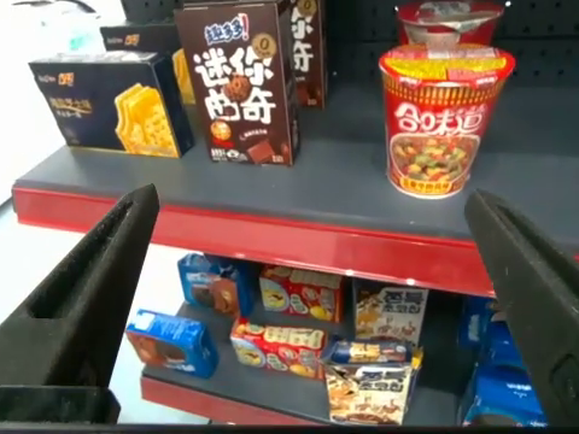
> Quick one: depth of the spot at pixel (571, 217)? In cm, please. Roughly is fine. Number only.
32
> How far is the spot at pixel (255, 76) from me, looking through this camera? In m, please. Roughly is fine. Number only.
0.35
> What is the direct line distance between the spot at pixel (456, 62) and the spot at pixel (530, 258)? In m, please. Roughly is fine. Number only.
0.25
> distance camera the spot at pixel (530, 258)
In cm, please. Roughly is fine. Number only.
10
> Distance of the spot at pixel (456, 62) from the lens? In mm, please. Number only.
300
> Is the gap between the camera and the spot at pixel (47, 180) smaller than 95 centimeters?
Yes
